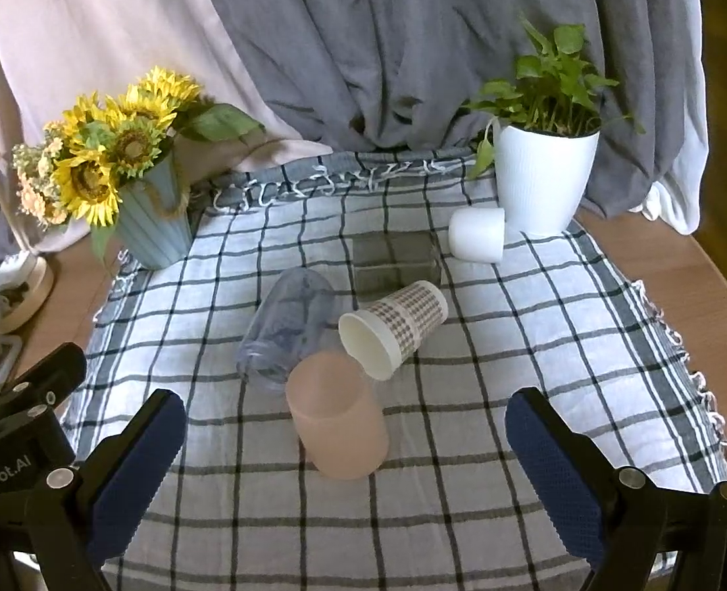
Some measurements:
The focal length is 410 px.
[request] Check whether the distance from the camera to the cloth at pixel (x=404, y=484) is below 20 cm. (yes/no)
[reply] No.
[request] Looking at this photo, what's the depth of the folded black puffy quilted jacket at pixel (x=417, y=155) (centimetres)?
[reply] No folded black puffy quilted jacket visible.
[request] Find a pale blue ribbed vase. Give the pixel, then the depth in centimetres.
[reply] (x=157, y=227), 51.6 cm
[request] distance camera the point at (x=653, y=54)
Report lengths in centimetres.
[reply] 36.4 cm.
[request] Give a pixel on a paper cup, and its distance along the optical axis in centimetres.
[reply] (x=396, y=330), 36.7 cm
